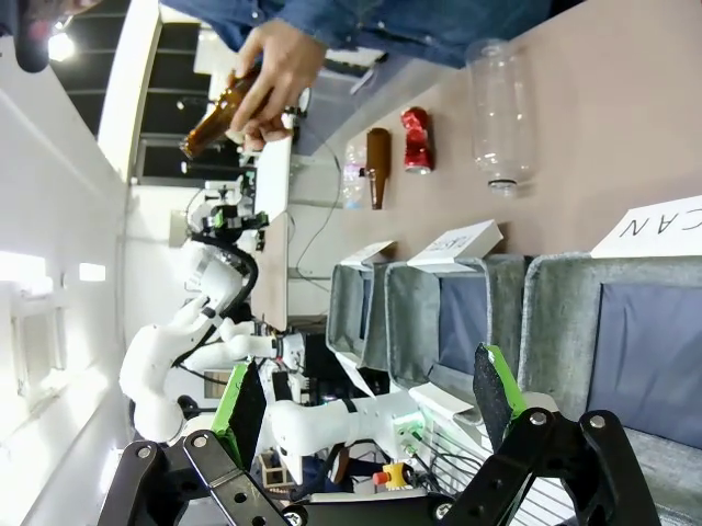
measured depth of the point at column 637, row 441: 0.321 m
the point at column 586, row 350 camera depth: 0.403 m
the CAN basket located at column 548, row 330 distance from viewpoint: 0.413 m
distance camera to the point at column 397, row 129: 0.886 m
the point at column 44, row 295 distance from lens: 2.482 m
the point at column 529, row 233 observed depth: 0.522 m
